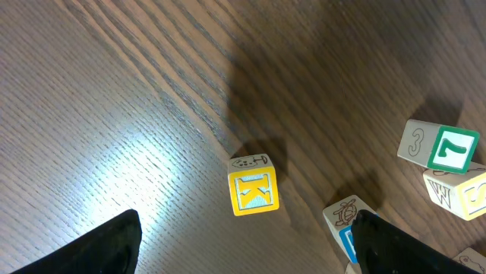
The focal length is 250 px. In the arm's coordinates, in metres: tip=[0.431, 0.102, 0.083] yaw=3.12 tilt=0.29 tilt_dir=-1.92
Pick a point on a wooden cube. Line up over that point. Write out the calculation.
Wooden cube: at (252, 178)
Going straight down, the gripper lands at: (234, 174)
Error right in the image ~ 0.012 m
Error up in the image ~ -0.003 m
Image right, in the arm's axes = (cos(yaw), sin(yaw)) = (cos(3.12), sin(3.12)) = (-1.000, 0.022)
Image up, in the arm's axes = (-sin(yaw), cos(yaw)) = (-0.022, -1.000)
Move = error right * image right + error up * image up = 0.012 * (-1.000, 0.022) + (-0.003) * (-0.022, -1.000) = (-0.012, 0.003) m
New position = tip + move = (0.431, 0.102) + (-0.012, 0.003) = (0.419, 0.105) m
Length of the move = sqrt((-0.012)**2 + 0.003**2) = 0.012 m
Already lined up (within 0.02 m)? 0.012 < 0.02, so yes
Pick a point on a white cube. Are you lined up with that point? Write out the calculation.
White cube: at (456, 190)
Going straight down, the gripper lands at: (234, 174)
Error right in the image ~ 0.153 m
Error up in the image ~ -0.015 m
Image right, in the arm's axes = (cos(yaw), sin(yaw)) = (cos(3.12), sin(3.12)) = (-1.000, 0.022)
Image up, in the arm's axes = (-sin(yaw), cos(yaw)) = (-0.022, -1.000)
Move = error right * image right + error up * image up = 0.153 * (-1.000, 0.022) + (-0.015) * (-0.022, -1.000) = (-0.153, 0.018) m
New position = tip + move = (0.431, 0.102) + (-0.153, 0.018) = (0.278, 0.120) m
Length of the move = sqrt((-0.153)**2 + 0.018**2) = 0.154 m
Lined up (within 0.02 m)? 0.154 >= 0.02, so no
